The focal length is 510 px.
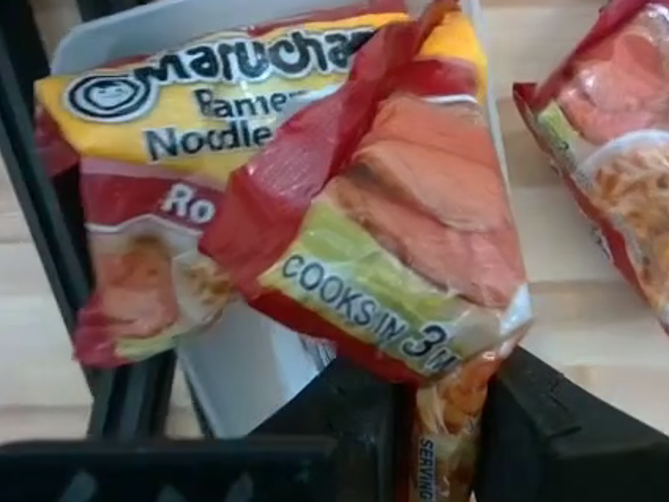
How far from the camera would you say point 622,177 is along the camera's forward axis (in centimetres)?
16.7

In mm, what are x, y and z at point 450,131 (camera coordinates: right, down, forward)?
(19, -20, 84)

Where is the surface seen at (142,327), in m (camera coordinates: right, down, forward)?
(-0.067, 0.027, 0.187)

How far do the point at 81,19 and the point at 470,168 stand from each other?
182mm

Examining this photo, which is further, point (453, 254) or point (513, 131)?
point (513, 131)

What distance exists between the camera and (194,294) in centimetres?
18.3

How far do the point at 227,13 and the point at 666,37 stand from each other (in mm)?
153

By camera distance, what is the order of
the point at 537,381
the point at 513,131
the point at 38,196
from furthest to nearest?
the point at 38,196 > the point at 513,131 > the point at 537,381

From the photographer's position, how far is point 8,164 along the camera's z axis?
8.88 inches

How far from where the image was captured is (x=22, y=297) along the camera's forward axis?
28.5 centimetres

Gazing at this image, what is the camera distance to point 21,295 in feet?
0.934

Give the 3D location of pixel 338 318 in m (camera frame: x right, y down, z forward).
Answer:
(0.001, 0.010, 0.078)

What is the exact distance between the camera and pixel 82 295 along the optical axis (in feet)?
0.800

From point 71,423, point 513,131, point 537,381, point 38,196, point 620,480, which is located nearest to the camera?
point 620,480

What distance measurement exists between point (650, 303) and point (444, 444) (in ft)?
0.497

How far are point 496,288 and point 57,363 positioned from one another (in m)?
0.295

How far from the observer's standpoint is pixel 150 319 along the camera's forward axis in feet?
0.613

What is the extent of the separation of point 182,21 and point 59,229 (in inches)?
4.18

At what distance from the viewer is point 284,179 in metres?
0.083

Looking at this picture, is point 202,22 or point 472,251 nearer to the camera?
point 472,251

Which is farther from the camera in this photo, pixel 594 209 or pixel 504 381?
pixel 594 209

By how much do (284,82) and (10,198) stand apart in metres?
0.175

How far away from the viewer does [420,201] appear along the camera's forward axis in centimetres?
7.7
